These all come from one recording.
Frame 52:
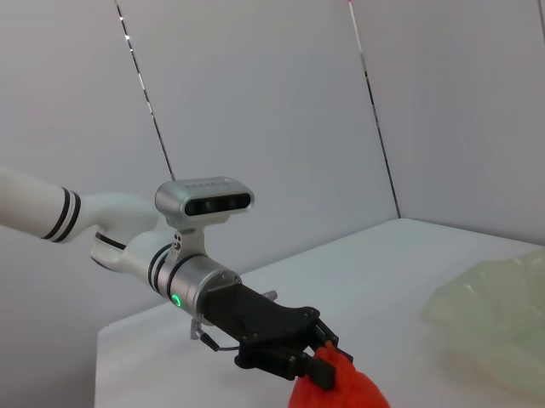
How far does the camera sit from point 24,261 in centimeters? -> Looking through the camera, point 24,261 is about 83.6 cm away.
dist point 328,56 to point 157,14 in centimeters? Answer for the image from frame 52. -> Measured in 3D, the distance from point 328,56 to point 157,14 is 31.5 cm.
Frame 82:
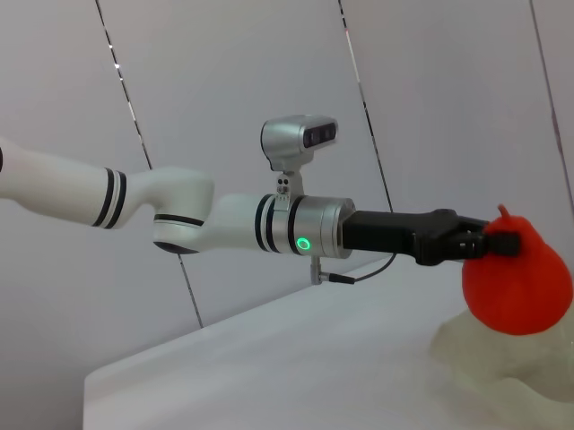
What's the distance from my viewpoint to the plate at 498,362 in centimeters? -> From the viewpoint of this photo, the plate at 498,362 is 50.9 cm away.
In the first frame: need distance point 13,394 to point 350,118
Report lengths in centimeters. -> In the real scene, point 13,394 and point 350,118 are separated by 76.1 cm, point to point.
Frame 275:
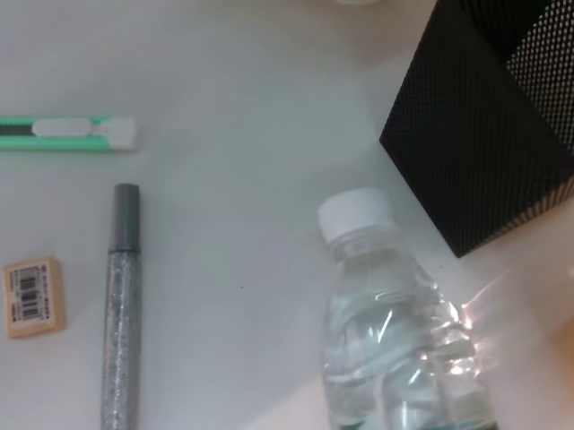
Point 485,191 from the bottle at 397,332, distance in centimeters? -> A string stretched from point 485,191 to the bottle at 397,332 would measure 6.5 cm.
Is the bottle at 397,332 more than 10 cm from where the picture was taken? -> yes
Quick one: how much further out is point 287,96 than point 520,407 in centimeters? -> Measured from the camera, point 287,96 sits behind point 520,407 by 4.9 cm.
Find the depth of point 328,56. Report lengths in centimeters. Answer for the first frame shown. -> Point 328,56 has a depth from the camera of 96.8 cm.
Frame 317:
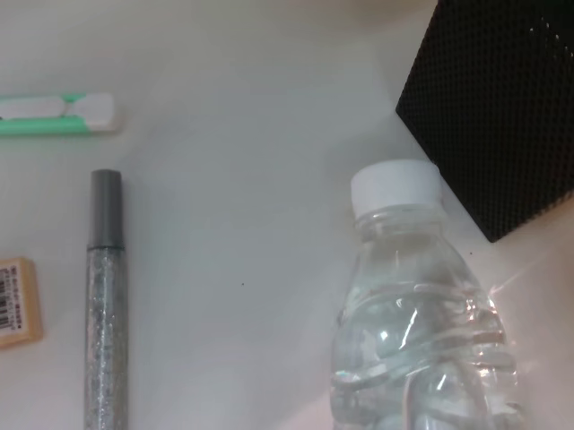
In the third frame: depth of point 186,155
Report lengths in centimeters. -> The depth of point 186,155 is 26.6 cm.
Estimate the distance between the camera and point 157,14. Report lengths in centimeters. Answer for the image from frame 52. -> Point 157,14 lies at roughly 86.4 cm from the camera.
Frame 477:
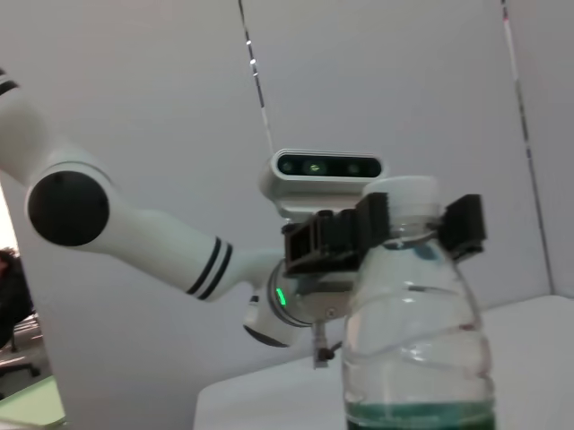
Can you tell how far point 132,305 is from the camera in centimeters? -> Measured from the camera, point 132,305 is 84.2 cm away.
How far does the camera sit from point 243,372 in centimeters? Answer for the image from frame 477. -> Along the camera's viewing axis, point 243,372 is 87.4 cm out.
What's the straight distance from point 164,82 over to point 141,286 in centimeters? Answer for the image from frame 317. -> The direct distance between point 164,82 and point 141,286 works out to 9.1 cm.
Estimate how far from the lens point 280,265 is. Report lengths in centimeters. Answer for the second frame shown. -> Point 280,265 has a depth from the camera of 98.8 cm.
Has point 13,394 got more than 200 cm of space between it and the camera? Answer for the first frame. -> no
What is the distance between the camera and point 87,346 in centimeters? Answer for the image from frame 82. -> The picture puts point 87,346 at a depth of 87.3 cm.
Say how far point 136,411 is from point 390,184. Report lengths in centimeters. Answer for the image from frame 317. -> The estimated distance from point 390,184 to point 136,411 is 12.6 cm.
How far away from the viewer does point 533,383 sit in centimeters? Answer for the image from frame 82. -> The z-distance from the camera to point 533,383 is 48.4 cm.
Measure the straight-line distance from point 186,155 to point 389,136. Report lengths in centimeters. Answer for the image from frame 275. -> The Euclidean distance from point 186,155 to point 389,136 measures 9.9 cm.
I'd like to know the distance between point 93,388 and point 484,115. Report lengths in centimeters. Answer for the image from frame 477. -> Taking depth into account, point 93,388 and point 484,115 are 75.3 cm apart.
